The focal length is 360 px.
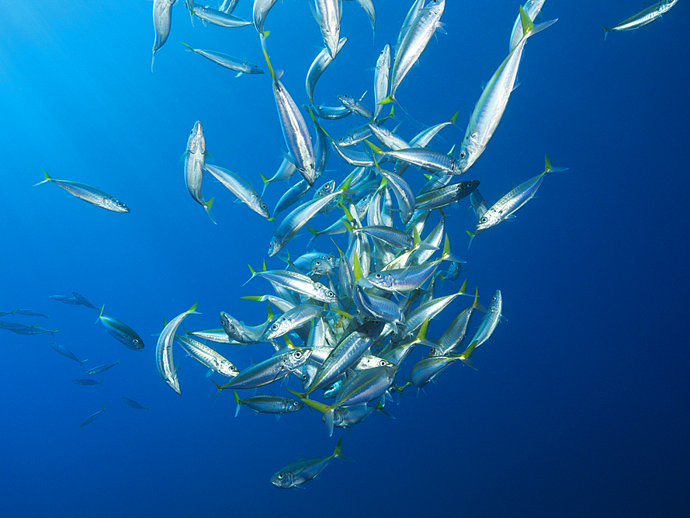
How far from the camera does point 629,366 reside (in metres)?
6.79

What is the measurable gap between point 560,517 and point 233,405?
7.26 m

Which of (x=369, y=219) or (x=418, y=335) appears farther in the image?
(x=369, y=219)

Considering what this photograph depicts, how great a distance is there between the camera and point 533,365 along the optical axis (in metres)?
7.20

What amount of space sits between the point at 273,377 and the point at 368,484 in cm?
656

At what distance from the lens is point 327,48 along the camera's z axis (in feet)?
6.93

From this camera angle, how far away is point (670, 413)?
674 cm

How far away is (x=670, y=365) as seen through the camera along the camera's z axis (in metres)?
6.71

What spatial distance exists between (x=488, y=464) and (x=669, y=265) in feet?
16.5

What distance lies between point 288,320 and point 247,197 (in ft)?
2.73

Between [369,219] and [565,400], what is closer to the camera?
[369,219]

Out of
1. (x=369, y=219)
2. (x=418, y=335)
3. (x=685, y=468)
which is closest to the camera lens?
(x=418, y=335)

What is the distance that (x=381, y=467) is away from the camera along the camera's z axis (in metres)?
7.29

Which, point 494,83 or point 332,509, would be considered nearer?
point 494,83

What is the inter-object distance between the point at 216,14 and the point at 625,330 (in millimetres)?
8091

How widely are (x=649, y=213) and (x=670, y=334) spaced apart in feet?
7.58

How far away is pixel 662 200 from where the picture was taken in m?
6.25

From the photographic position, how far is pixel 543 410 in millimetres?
7085

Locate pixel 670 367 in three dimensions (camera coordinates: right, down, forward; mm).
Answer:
(6116, 2036, 6715)

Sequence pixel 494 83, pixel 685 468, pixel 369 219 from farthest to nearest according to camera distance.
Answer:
pixel 685 468
pixel 369 219
pixel 494 83

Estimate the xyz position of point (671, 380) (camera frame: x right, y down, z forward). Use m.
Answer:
(6.15, 2.29, 6.73)

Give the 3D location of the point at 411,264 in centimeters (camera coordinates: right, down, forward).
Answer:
(45, 4, 241)

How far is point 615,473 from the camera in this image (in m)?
6.65
